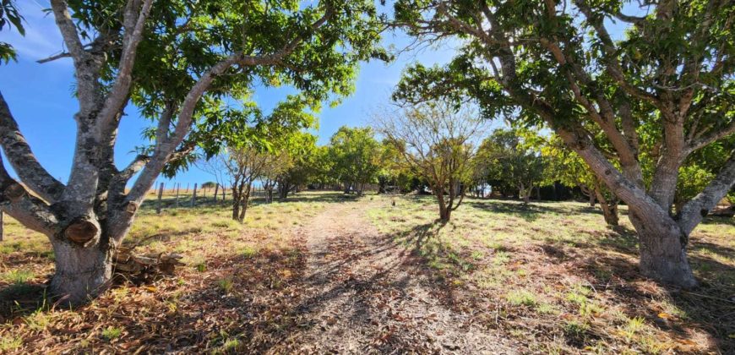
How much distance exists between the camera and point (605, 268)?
6.15m

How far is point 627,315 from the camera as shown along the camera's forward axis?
154 inches

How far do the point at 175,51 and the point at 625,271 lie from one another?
34.0 ft

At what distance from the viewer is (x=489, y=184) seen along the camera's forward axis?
42562mm

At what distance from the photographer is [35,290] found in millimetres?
3619

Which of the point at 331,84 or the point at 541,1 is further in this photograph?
the point at 331,84

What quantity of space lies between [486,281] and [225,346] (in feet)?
14.6

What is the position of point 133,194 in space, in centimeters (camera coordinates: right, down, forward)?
(-349, 26, 400)

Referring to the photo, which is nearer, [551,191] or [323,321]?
[323,321]

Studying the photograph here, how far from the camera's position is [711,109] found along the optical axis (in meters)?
5.79

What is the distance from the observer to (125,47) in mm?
3781

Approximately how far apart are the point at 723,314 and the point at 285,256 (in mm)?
7831

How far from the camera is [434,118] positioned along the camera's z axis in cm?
1184

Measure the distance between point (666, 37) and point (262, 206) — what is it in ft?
69.9

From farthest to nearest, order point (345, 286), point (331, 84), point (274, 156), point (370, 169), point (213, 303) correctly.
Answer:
point (370, 169), point (274, 156), point (331, 84), point (345, 286), point (213, 303)

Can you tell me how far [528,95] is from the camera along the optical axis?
5.39 metres

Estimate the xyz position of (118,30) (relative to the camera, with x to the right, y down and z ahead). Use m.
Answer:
(-4.24, -2.51, 4.59)

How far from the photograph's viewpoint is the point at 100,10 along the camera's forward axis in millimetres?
4324

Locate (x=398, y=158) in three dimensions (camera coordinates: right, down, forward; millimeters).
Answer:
(1508, -929, 13148)

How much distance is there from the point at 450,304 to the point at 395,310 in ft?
2.98

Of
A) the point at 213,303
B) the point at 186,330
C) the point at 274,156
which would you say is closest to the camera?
the point at 186,330

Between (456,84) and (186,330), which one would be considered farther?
(456,84)

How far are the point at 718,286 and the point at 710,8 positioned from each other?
507 centimetres
